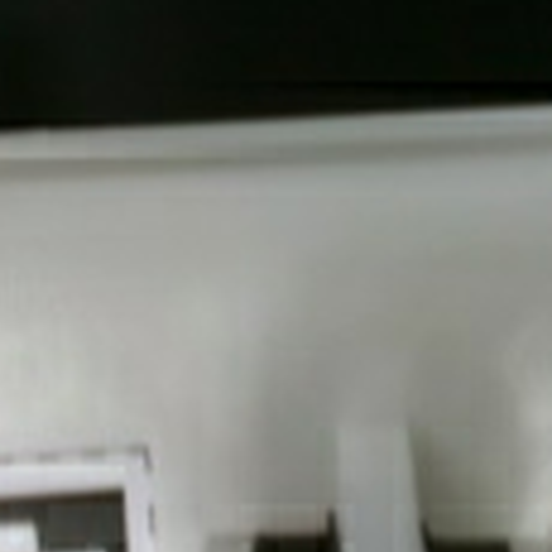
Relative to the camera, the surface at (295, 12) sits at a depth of 13.6 cm.
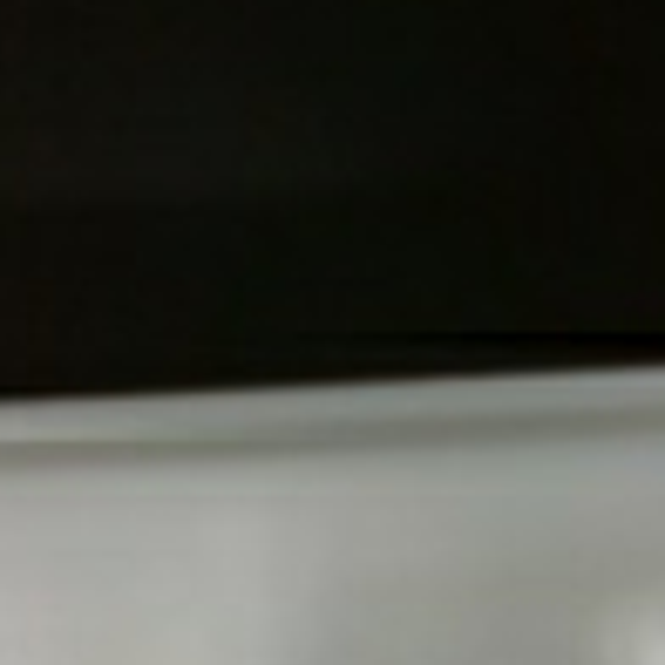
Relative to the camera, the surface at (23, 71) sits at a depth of 9.4 cm.
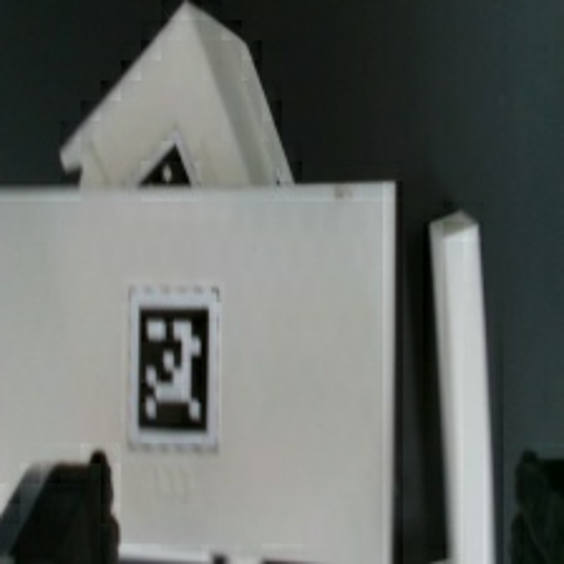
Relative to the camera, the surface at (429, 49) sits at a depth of 26.2 cm.
